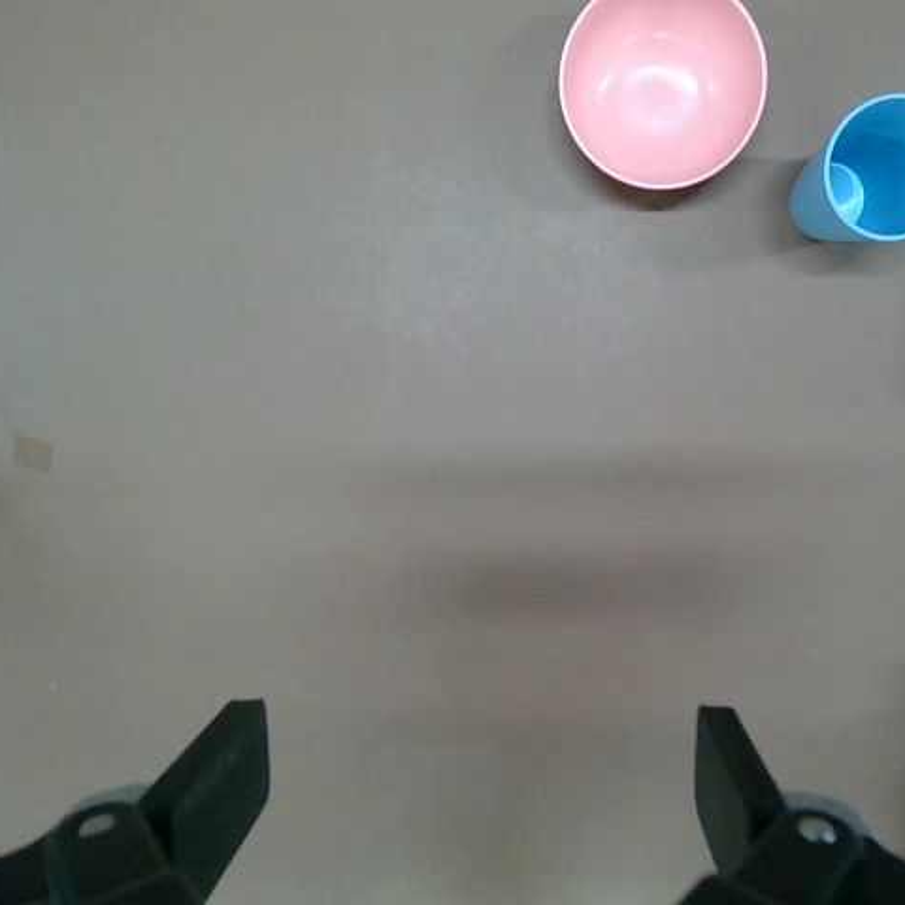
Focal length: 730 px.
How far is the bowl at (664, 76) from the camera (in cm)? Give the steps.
True span ≈ 13.4 cm
Edge pixels: (560, 95), (764, 95)
Span in the image = 764 - 560 = 204 px
Distance = focal length · true span / span in the image = 730 · 13.4 / 204 = 48.0 cm
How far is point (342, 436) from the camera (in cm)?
55.8
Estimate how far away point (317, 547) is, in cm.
57.2
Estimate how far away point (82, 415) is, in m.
0.558
